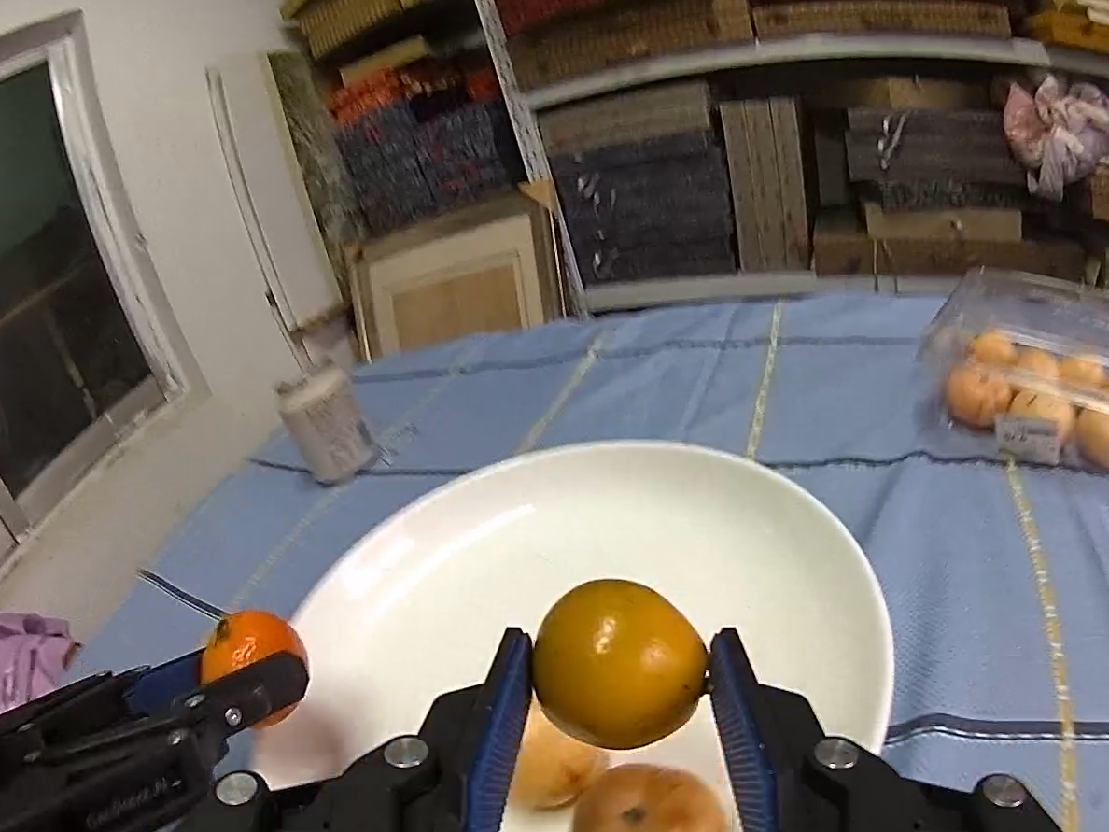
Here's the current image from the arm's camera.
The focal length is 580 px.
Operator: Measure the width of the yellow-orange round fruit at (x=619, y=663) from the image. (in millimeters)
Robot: 35 millimeters
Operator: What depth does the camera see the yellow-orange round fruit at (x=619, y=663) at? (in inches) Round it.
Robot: 4 inches
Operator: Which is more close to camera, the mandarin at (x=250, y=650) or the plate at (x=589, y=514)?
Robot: the mandarin
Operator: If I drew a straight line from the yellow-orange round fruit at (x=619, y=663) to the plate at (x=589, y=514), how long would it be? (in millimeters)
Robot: 194 millimeters
